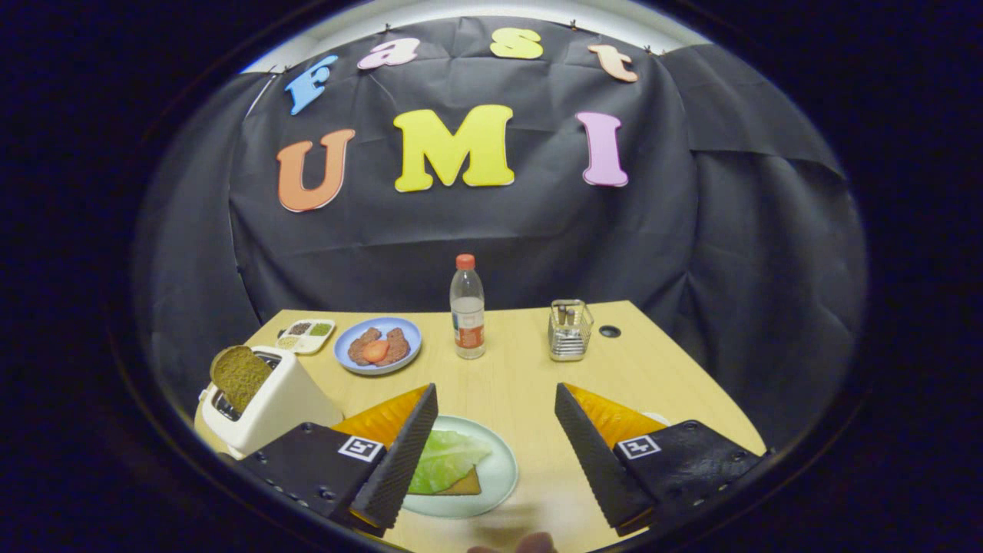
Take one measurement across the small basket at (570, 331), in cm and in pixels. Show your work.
Real span ~ 8.3 cm
Edges: (548, 331), (590, 331)
Span in the image = 590 - 548 = 42 px
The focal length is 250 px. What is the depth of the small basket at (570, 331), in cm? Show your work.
Distance = focal length * real span / span in the image = 250 * 8.3 / 42 = 49.4 cm
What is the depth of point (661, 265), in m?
0.78
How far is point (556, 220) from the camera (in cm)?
73.4
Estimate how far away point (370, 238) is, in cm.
69.2
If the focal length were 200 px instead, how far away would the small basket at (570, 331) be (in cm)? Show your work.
Distance = focal length * real span / span in the image = 200 * 8.3 / 42 = 39.5 cm
